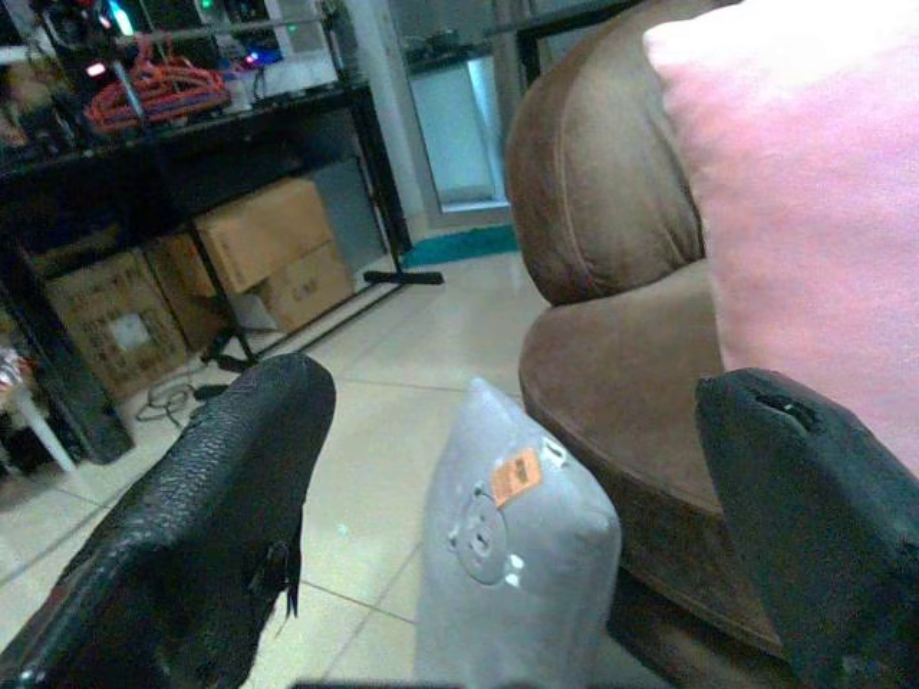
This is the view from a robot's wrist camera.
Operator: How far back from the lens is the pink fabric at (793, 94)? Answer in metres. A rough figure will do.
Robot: The depth is 0.31 m.
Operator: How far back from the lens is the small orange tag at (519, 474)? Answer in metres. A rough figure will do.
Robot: The depth is 0.50 m.
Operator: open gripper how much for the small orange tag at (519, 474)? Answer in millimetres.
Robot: It's about 46 mm across.
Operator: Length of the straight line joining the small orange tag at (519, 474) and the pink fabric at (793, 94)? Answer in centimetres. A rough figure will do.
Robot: About 33 cm apart.
